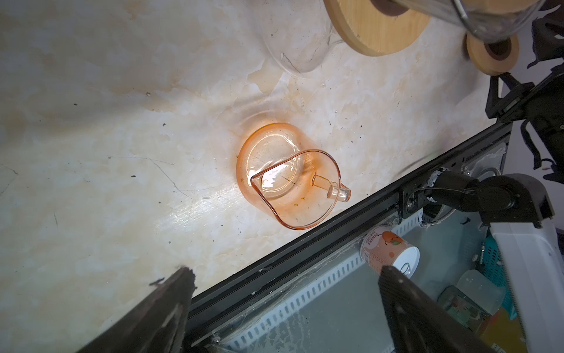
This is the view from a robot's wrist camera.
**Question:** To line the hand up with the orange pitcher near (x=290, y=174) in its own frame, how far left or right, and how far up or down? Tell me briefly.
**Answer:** Go 1.0 centimeters right and 4.1 centimeters down.

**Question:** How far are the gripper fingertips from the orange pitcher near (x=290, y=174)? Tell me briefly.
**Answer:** 18.3 centimeters, roughly.

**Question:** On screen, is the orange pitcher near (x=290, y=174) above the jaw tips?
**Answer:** Yes.

